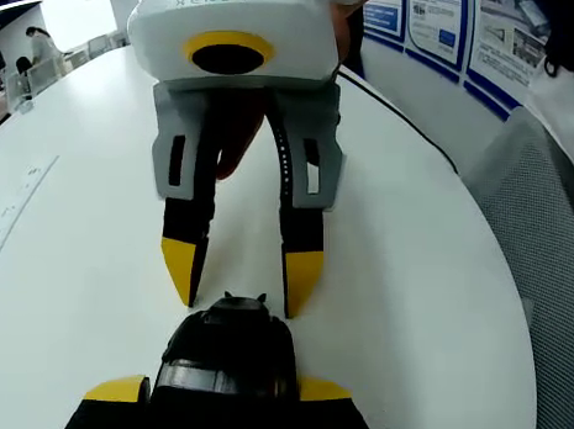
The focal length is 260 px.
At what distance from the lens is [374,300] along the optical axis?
0.172 meters

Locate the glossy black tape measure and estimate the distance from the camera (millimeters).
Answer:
(221, 425), 52 millimeters

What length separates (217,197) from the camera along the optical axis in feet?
0.736

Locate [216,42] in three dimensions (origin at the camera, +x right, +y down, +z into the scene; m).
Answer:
(-0.018, -0.054, 0.067)

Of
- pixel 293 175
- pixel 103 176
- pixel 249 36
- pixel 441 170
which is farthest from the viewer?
pixel 441 170

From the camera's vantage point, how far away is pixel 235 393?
2.31 inches

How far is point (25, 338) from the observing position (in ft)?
0.347

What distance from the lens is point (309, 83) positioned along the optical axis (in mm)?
110

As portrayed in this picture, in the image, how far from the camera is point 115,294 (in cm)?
14.9

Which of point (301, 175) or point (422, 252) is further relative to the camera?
point (422, 252)

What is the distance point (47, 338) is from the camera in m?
0.113

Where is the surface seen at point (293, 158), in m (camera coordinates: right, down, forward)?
(0.004, -0.028, 0.128)

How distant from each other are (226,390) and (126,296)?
0.431 feet

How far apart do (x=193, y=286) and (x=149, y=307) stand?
0.125 feet

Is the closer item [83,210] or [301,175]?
[301,175]

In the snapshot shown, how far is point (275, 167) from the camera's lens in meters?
0.263

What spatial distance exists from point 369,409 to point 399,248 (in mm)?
129

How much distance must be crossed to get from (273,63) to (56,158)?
0.380 metres
